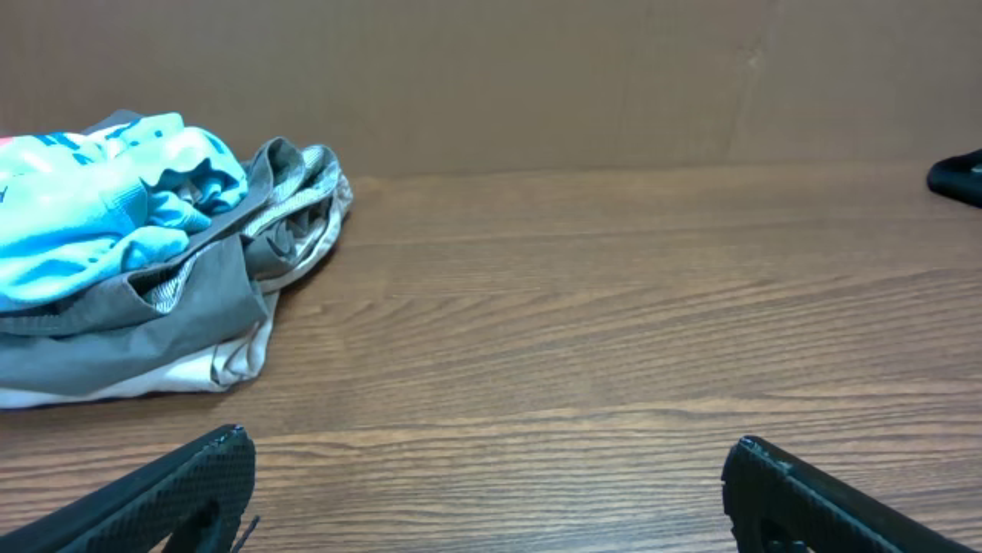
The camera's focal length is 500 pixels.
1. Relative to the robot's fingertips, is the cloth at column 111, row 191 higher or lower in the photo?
higher
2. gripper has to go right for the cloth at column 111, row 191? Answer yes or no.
no
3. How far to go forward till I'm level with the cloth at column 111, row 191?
20.4 centimeters
